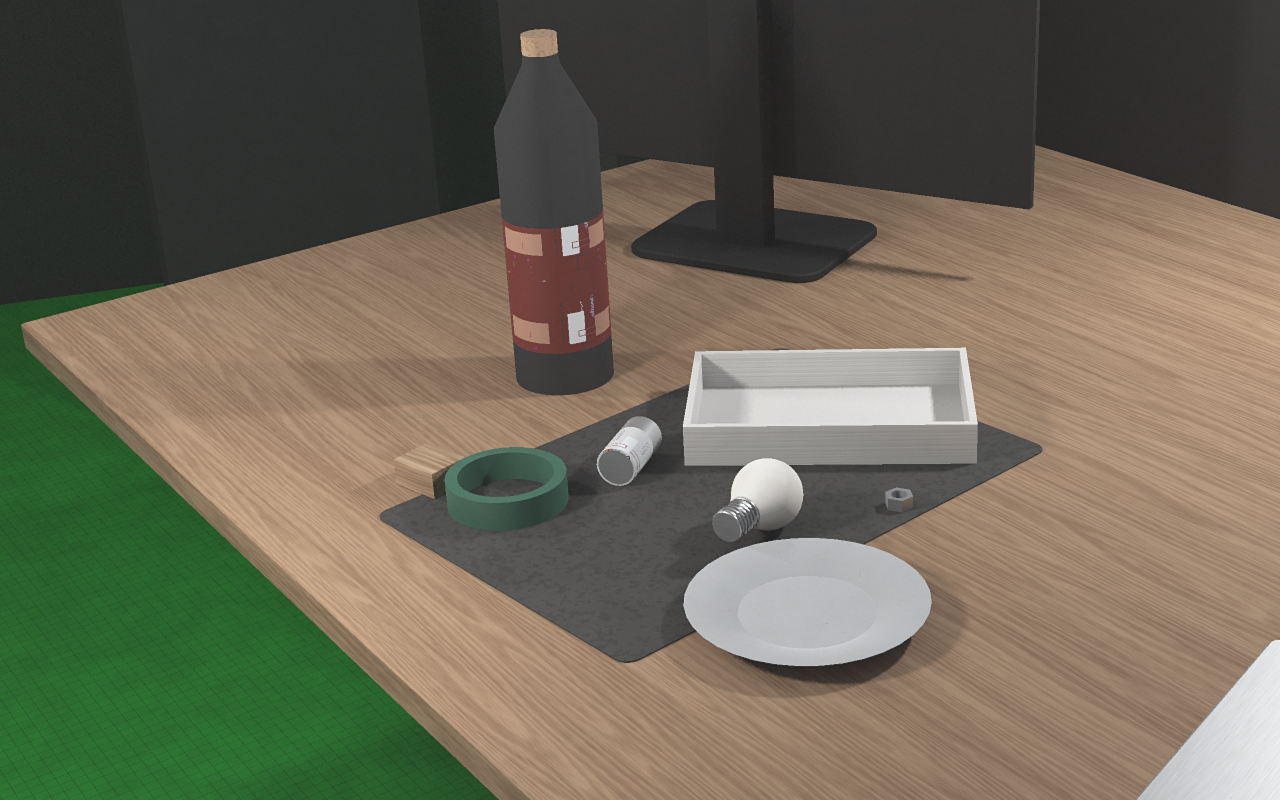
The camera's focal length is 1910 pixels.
**Question:** Measure the straight-line distance from the block seen at column 425, row 469 to the bottle seen at column 553, row 227. I need it in feet.
**Answer:** 0.8

**Question:** Is the bottle seen at column 553, row 227 nearer the camera than the bulb seen at column 760, row 500, or is it the reverse?
**Answer:** bulb

**Question:** How far away from the viewer does the spot at column 48, row 189 sit in feet?
**Answer:** 12.6

**Question:** Assess if the spot at column 343, row 374 is at a larger distance from the camera than the block seen at column 425, row 469. (Y/N)
**Answer:** Y

**Question:** What is the depth value of the spot at column 602, row 181 in feet?
**Answer:** 7.3

